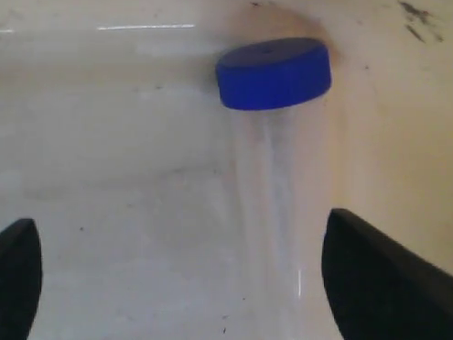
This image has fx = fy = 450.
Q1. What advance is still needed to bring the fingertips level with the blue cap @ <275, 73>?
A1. Looks like 17 mm.

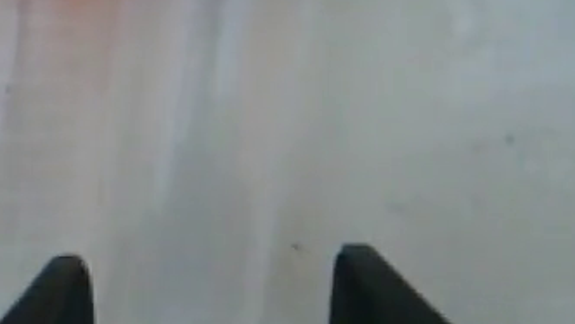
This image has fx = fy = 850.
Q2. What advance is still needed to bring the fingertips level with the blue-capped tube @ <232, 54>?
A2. Looks like 33 mm.

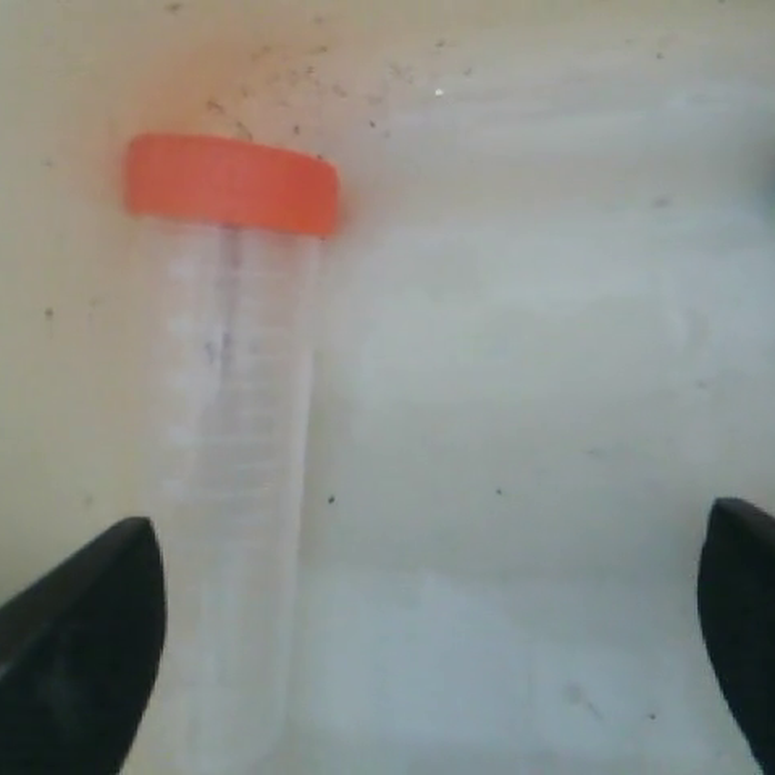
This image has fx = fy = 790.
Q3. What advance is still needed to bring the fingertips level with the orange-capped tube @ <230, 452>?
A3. Looks like 30 mm.

